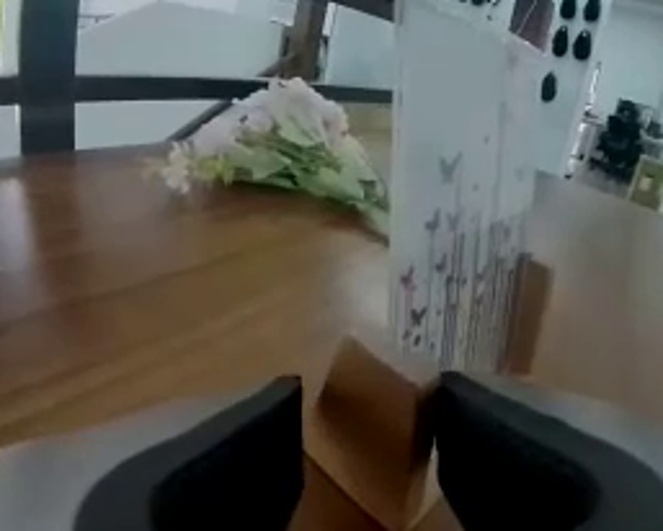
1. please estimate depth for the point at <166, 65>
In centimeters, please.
173.7 centimeters
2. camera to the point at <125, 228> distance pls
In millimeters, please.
237 millimeters
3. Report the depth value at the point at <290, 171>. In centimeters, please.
32.6 centimeters
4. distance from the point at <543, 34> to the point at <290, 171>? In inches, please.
63.6 inches
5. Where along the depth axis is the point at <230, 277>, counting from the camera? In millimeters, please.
215 millimeters
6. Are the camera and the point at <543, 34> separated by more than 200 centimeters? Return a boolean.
false
